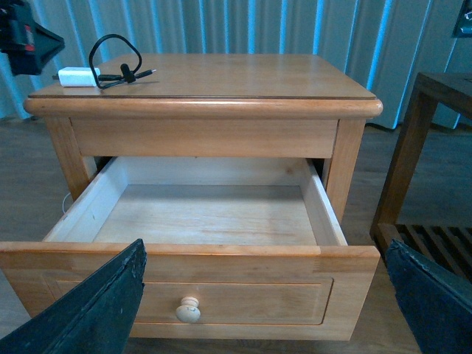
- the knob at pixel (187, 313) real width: 2.2 cm
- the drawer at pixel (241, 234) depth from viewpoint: 44.8 cm
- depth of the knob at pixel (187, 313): 28.9 cm
